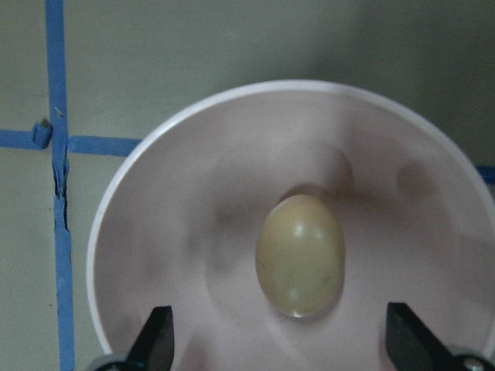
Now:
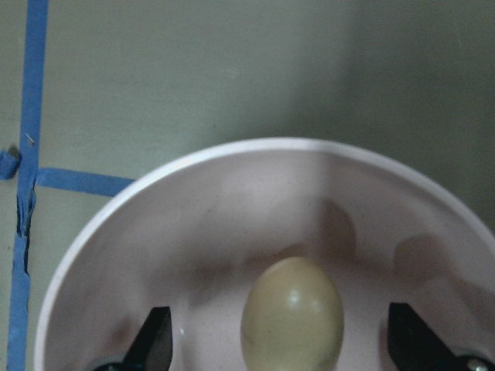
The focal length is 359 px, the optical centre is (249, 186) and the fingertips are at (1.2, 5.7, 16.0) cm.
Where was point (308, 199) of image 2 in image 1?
[308, 144]
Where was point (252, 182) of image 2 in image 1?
[256, 132]
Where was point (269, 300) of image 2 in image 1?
[278, 231]
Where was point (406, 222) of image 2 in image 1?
[399, 158]
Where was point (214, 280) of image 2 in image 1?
[230, 222]
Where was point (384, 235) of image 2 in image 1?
[378, 170]
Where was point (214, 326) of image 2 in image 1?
[233, 264]
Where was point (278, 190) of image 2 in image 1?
[282, 136]
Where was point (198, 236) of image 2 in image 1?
[212, 184]
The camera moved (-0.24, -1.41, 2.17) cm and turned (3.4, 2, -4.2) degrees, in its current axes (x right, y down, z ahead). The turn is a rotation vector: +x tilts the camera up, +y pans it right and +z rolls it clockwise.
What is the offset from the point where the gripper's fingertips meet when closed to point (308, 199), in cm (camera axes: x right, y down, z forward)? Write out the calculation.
Match in image 1: (308, 144)
Lens distortion: small
With the camera's turn undone = (308, 144) rotated by (-3.4, -2, 4.2) degrees = (297, 170)
Parallax in y = 170 - 199 = -29 px
Pixels from centre = 170 - 186 = -16 px
Depth = (focal length × move down - pixels from centre × move ahead) / parallax = (359 × (-1.41) - (-16) × 2.17) / (-29) = (-506.19 - (-34.72)) / (-29) = -471.47 / (-29) = 16.3 cm
Right of the camera = (x - centre x) × depth / focal length = (308 - 249) × 16.3 / 359 = 2.7 cm
Down from the camera = (y - centre y) × depth / focal length = (199 - 186) × 16.3 / 359 = 0.6 cm
From the fingertips = (right, down, depth) - fingertips = (2.7, 0.6, 16.3) - (1.2, 5.7, 16.0) = (1.5, -5.1, 0.3) cm
Would the fingertips close on that exact spot? no
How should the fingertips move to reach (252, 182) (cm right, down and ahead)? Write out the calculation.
Match in image 1: (256, 132)
Lens distortion: small
With the camera's turn undone = (256, 132) rotated by (-3.4, -2, 4.2) degrees = (247, 154)
Parallax in y = 154 - 182 = -28 px
Pixels from centre = 154 - 186 = -32 px
Depth = (focal length × move down - pixels from centre × move ahead) / parallax = (359 × (-1.41) - (-32) × 2.17) / (-28) = (-506.19 - (-69.44)) / (-28) = -436.75 / (-28) = 15.6 cm
Right of the camera = (x - centre x) × depth / focal length = (252 - 249) × 15.6 / 359 = 0.1 cm
Down from the camera = (y - centre y) × depth / focal length = (182 - 186) × 15.6 / 359 = -0.2 cm
From the fingertips = (right, down, depth) - fingertips = (0.1, -0.2, 15.6) - (1.2, 5.7, 16.0) = (-1.1, -5.9, -0.4) cm
Would the fingertips close on that exact spot? no
